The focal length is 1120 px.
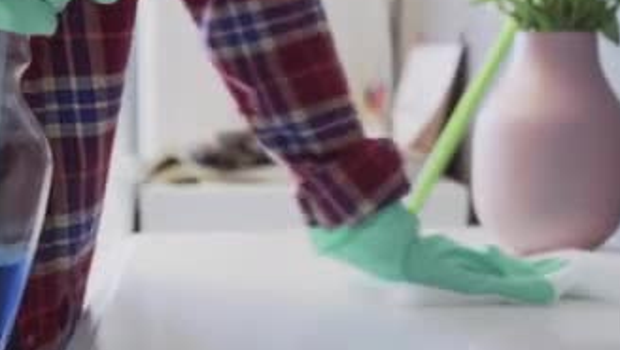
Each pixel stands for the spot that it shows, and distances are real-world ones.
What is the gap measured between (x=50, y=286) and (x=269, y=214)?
0.87m

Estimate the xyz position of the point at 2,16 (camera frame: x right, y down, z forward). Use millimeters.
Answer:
(-152, -79, 577)

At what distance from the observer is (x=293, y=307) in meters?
0.81

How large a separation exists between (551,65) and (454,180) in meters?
0.67

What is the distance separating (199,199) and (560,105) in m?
0.71

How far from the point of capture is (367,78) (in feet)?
7.28

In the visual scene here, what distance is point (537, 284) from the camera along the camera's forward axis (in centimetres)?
83

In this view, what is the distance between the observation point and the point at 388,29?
7.25 feet

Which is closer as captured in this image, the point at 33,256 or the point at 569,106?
the point at 33,256

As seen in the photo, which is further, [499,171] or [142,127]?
[142,127]

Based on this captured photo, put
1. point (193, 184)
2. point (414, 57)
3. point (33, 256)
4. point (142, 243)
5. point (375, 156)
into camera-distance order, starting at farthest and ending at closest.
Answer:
point (414, 57), point (193, 184), point (142, 243), point (375, 156), point (33, 256)

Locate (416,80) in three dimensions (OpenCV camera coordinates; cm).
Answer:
(18, -16, 190)

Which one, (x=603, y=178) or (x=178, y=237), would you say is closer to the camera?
(x=603, y=178)

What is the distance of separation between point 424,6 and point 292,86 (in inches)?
49.4

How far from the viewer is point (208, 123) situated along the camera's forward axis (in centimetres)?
209

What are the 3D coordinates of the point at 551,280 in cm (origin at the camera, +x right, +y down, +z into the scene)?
(18, 8, 84)

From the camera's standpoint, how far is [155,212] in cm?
158

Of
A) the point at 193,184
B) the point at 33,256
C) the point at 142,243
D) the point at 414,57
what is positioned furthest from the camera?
the point at 414,57

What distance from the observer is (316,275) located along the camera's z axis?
0.95 meters

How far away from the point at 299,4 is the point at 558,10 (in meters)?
0.29

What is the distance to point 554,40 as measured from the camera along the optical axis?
3.34ft

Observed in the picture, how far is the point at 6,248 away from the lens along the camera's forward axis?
61 centimetres

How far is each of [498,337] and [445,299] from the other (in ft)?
0.38
